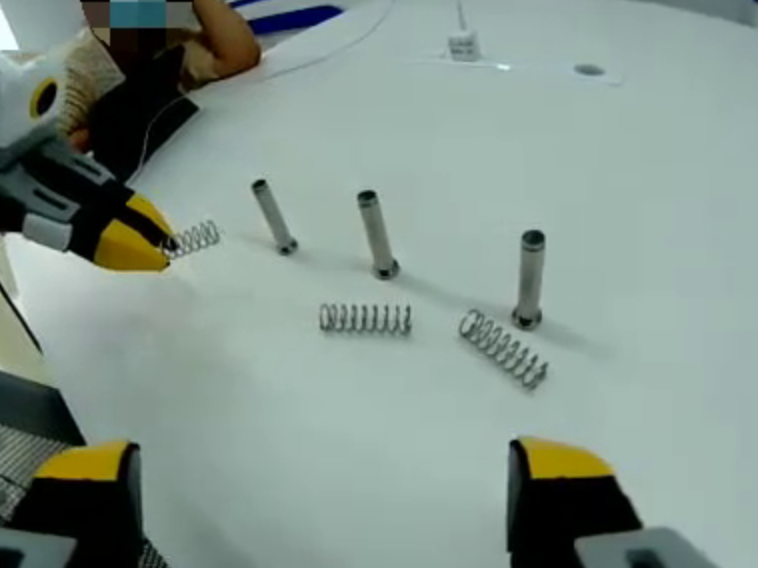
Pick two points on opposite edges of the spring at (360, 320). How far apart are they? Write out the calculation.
Physical span ≈ 5.4 cm
Opposite edges: (319, 320), (411, 320)
Span in pixels = 411 - 319 = 92 px
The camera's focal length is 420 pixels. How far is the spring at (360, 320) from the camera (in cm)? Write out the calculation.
Depth = focal length · physical span / span in pixels = 420 · 5.4 / 92 = 24.7 cm
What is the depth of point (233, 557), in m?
0.153
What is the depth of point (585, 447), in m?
0.145
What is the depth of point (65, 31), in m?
3.432
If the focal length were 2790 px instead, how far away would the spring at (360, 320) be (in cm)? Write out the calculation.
Depth = focal length · physical span / span in pixels = 2790 · 5.4 / 92 = 163.8 cm
